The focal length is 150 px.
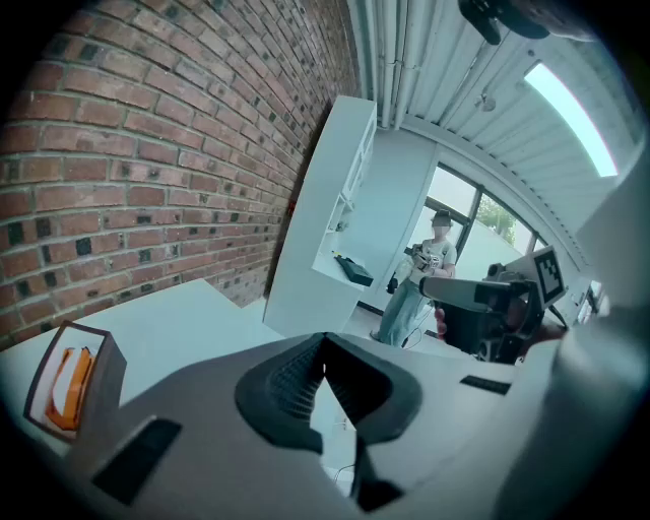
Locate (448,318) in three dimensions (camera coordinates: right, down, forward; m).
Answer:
(0.160, 0.078, 0.162)

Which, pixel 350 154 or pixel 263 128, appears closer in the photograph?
pixel 263 128

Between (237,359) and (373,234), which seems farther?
(373,234)

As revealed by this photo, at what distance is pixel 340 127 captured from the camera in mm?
772

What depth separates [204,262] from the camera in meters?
0.527

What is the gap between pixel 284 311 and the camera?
1108 mm

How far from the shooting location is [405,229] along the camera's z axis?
197.9 cm

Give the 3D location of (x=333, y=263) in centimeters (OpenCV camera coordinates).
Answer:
(6.2, 3.7, 124.8)

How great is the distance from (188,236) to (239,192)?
0.878ft

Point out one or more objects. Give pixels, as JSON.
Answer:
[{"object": "box", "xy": [72, 386]}]

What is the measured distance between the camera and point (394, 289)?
85.52 inches

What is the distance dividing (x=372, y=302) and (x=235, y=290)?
1.977 meters

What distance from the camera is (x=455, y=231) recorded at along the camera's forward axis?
2039mm

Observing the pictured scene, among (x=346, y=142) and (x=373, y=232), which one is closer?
(x=346, y=142)

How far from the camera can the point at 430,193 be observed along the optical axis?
6.571 ft

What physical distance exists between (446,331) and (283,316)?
112.9 cm

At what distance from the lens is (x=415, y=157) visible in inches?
68.87

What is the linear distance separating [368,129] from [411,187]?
1431 mm
